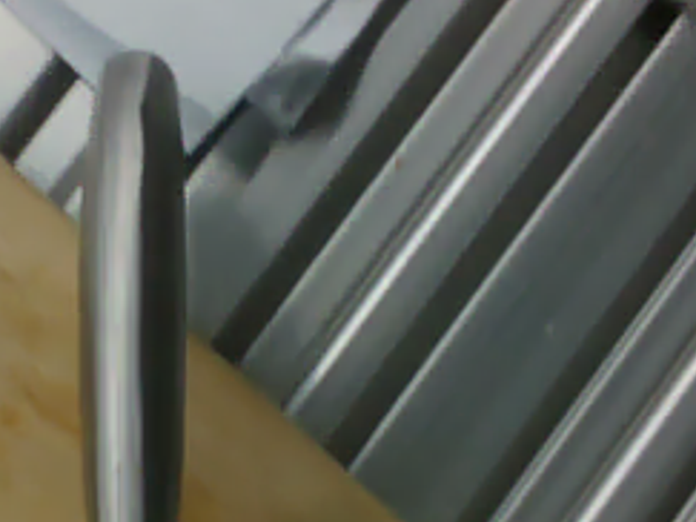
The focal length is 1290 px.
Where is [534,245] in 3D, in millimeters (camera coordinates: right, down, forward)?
(49, -4, 350)

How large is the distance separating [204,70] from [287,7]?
2.8 centimetres

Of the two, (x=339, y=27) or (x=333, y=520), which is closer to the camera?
(x=333, y=520)

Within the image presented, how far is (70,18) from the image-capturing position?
336 mm

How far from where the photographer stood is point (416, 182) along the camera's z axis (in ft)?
1.141

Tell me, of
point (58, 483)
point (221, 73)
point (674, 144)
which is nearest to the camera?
point (58, 483)

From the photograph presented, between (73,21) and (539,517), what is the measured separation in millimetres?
177

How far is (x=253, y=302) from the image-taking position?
0.337 metres

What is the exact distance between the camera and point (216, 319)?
335 mm

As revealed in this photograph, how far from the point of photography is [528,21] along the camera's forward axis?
0.358 metres

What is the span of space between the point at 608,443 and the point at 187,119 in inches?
5.45

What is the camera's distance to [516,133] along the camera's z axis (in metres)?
0.353

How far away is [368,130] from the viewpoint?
0.348 meters

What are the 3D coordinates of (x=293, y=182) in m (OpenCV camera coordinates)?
(-0.014, -0.021, 0.343)

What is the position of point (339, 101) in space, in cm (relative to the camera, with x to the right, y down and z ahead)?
(-0.2, -4.2, 34.8)

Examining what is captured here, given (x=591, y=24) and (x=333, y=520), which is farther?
(x=591, y=24)

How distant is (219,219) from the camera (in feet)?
1.111

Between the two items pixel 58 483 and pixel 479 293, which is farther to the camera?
pixel 479 293

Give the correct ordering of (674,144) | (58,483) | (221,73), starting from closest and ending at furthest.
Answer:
(58,483) → (221,73) → (674,144)

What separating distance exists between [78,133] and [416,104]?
90 mm

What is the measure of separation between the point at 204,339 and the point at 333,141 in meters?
0.063

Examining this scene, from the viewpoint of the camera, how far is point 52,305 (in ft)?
1.025

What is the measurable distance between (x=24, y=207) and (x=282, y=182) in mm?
69
